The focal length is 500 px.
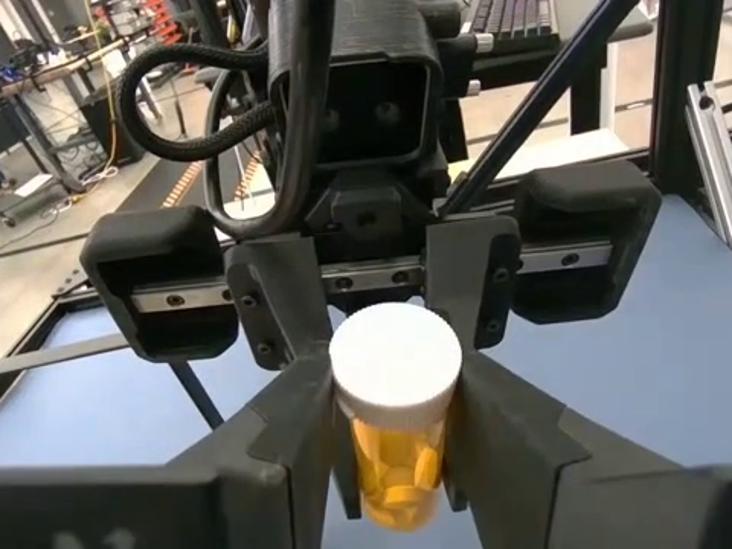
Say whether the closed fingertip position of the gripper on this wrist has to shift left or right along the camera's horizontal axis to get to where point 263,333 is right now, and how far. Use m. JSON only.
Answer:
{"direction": "left", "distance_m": 0.038}

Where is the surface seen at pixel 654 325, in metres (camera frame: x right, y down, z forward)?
(0.215, 0.038, 0.375)

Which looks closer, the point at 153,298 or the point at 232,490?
the point at 232,490

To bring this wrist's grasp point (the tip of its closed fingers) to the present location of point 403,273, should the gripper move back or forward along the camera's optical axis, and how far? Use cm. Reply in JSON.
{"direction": "forward", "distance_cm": 5.7}

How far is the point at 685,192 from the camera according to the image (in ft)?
1.588

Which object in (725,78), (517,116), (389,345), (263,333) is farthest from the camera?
(725,78)

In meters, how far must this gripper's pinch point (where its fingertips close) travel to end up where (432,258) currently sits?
0.049

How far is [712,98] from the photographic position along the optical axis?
0.441 metres

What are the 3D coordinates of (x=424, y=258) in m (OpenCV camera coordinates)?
(0.018, -0.005, 0.156)

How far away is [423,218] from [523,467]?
10.5 cm

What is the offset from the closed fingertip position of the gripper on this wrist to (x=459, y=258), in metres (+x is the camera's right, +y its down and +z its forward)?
(0.022, -0.025, 0.040)

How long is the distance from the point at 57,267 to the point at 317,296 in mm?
3185

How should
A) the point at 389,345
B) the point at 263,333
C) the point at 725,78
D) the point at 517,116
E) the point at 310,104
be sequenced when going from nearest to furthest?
the point at 389,345, the point at 310,104, the point at 263,333, the point at 517,116, the point at 725,78

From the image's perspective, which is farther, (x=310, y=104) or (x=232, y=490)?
(x=310, y=104)

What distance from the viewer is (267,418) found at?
0.070m

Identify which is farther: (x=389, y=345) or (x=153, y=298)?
(x=153, y=298)

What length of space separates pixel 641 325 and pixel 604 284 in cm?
23.8

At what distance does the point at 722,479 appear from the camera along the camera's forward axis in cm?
3.7

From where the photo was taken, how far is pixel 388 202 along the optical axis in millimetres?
157

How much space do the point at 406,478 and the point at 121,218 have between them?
0.404ft

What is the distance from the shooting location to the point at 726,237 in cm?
42.8

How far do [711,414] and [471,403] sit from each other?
306 mm

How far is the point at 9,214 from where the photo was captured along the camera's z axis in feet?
11.691

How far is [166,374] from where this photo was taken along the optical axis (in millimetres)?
472

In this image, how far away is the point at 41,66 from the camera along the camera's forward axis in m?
3.717

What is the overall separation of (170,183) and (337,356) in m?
3.517

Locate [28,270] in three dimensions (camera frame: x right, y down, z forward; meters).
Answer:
(-2.021, -0.023, 2.851)
